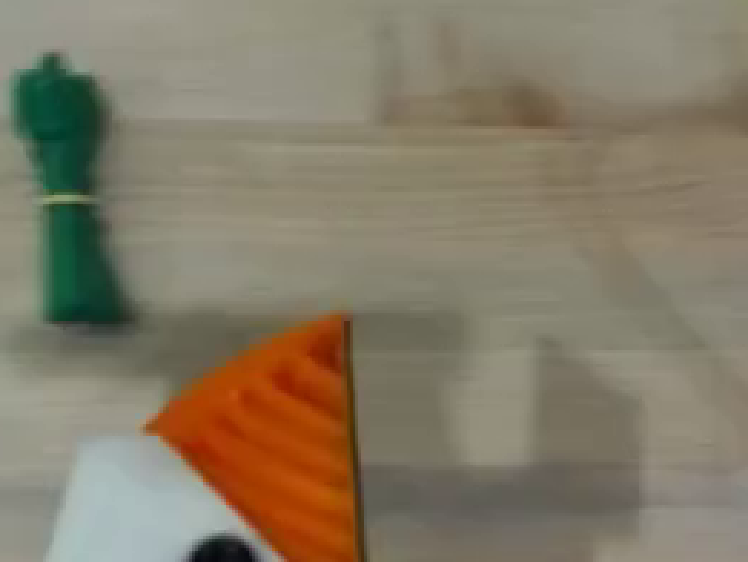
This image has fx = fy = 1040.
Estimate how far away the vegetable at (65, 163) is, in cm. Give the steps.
Physical size: about 10.2 cm
Edge pixels: (52, 52), (86, 325)
Size in pixels = sqrt((86 - 52)^2 + (325 - 52)^2) = 275 px
Distance = focal length * physical size / size in pixels = 1040 * 10.2 / 275 = 38.6 cm
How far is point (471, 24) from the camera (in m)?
0.432
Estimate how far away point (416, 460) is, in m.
0.416
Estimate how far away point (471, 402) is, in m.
0.420
